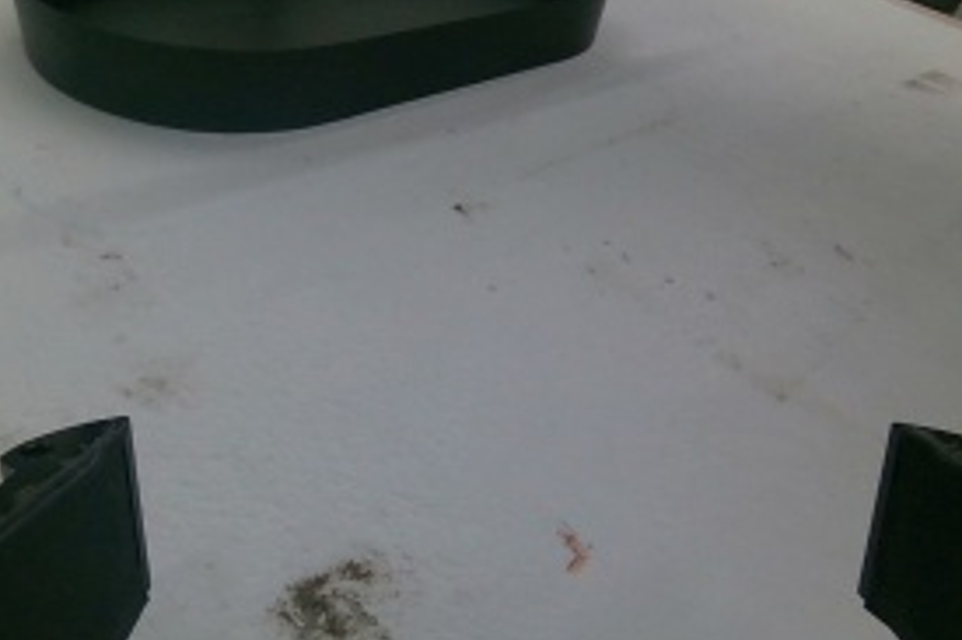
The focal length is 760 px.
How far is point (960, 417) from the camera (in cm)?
22.8
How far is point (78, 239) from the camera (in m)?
0.22
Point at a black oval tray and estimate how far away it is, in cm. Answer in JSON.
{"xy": [222, 61], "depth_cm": 25.7}
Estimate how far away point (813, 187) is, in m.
0.32
